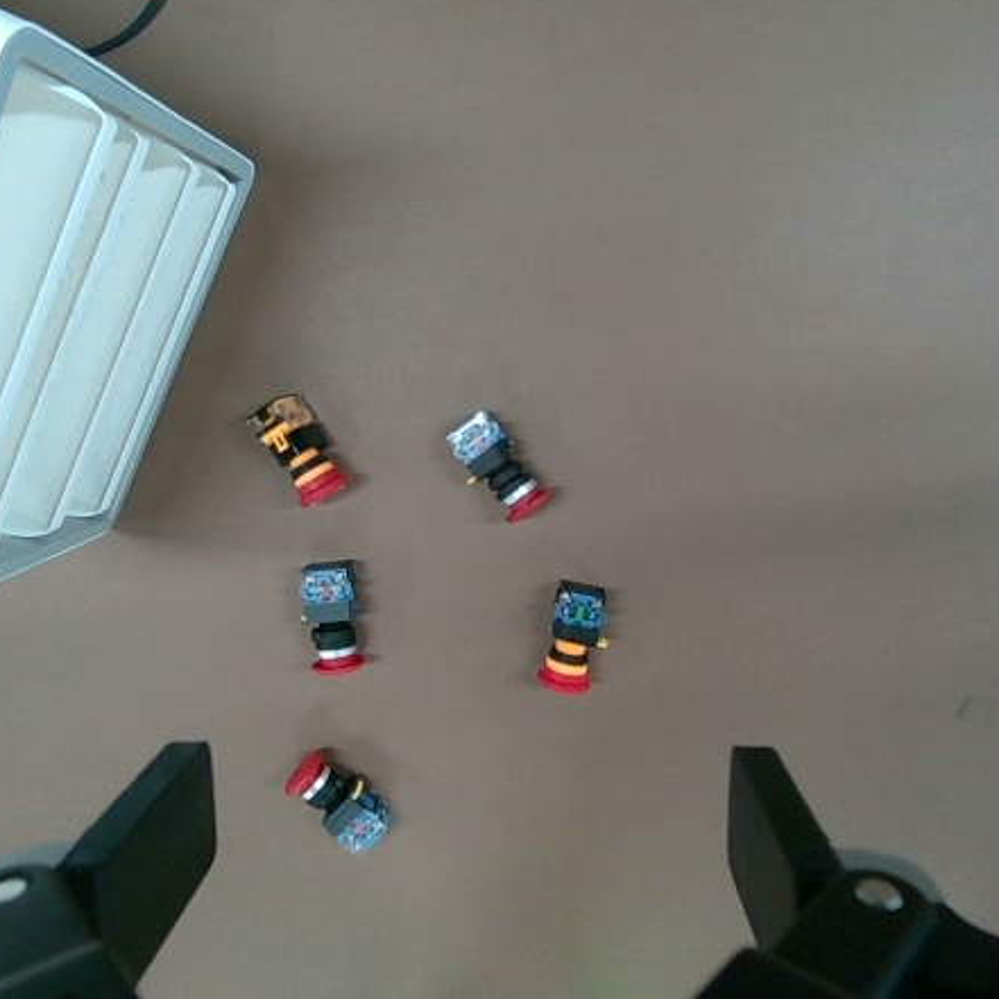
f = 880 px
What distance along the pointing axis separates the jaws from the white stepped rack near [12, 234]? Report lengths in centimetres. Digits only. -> 22.6
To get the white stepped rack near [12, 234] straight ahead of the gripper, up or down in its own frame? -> up
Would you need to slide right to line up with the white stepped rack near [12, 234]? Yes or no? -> no
